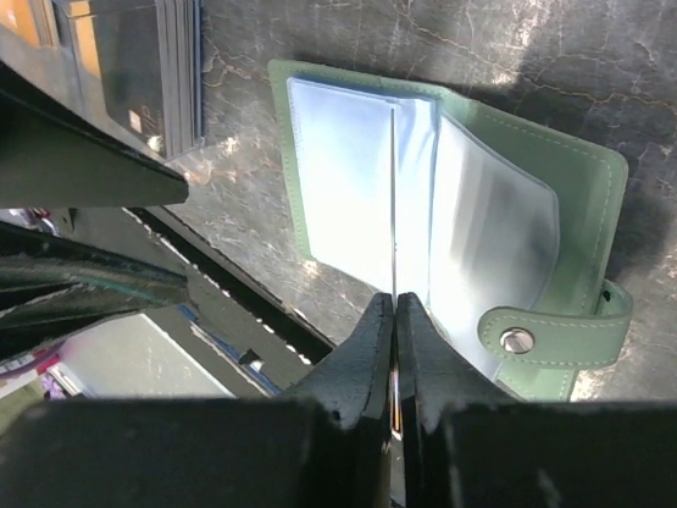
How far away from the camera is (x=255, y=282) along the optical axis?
352 mm

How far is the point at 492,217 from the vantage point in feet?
0.57

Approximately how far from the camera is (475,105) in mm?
172

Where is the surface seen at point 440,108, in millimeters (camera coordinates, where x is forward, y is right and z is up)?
(183, 36, 52)

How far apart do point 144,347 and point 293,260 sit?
303 mm

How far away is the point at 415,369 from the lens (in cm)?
8.9

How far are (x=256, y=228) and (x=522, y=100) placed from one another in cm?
18.4

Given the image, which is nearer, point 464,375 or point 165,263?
point 464,375

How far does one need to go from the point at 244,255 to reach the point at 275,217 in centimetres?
5.2

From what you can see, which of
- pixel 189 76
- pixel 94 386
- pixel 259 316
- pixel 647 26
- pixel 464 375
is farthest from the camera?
pixel 94 386

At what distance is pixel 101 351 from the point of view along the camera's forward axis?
2.139 ft

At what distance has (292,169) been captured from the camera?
252mm

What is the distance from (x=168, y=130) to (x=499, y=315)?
208 millimetres

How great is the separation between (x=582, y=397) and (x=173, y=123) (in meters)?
0.24

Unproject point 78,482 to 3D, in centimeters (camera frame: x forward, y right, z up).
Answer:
(3.3, -1.5, -1.3)

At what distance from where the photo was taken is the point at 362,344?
102 millimetres

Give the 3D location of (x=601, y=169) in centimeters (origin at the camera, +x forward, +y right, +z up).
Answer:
(14.0, 7.4, 2.4)

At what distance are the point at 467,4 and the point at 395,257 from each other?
0.11m

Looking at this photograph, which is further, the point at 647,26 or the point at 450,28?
the point at 450,28

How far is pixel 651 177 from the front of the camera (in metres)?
0.15

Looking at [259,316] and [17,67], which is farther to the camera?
[17,67]

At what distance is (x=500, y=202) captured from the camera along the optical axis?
6.63 inches

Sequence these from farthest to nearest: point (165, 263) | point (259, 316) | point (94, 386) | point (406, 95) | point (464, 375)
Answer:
point (94, 386)
point (165, 263)
point (259, 316)
point (406, 95)
point (464, 375)
